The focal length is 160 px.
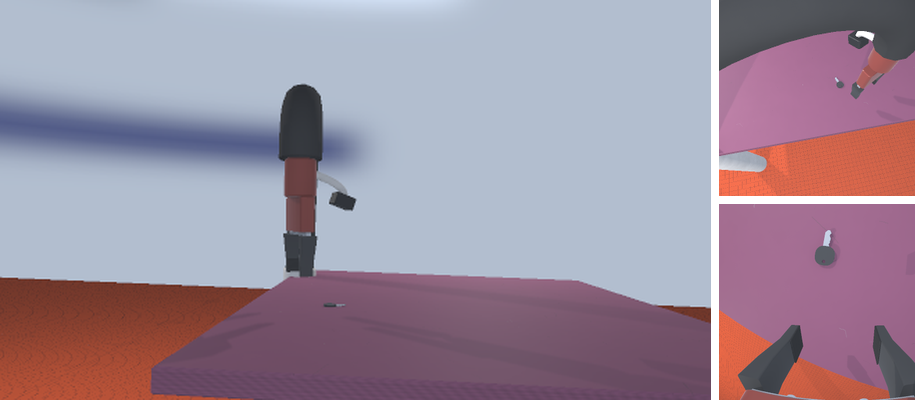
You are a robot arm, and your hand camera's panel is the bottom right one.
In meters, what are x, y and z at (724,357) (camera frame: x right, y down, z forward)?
(-0.931, 0.528, 1.280)

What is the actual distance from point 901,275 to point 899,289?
1.7cm

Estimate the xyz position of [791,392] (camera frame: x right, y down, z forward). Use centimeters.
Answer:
(-26.1, 81.1, 123.8)

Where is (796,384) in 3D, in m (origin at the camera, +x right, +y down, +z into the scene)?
(-0.201, 0.690, 1.186)

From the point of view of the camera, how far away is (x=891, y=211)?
14.3cm

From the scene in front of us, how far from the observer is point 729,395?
60.56 inches

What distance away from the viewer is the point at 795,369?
3.693ft

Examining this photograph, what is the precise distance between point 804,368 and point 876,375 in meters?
0.989

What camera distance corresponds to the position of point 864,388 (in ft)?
3.537

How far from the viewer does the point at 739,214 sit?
17.9 centimetres

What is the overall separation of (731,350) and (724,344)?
0.092m

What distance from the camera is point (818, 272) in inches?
7.20

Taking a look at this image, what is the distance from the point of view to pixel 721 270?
8.26 inches

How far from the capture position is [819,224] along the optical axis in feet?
0.542

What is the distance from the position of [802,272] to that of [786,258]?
0.028 meters

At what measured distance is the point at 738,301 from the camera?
21.9 cm
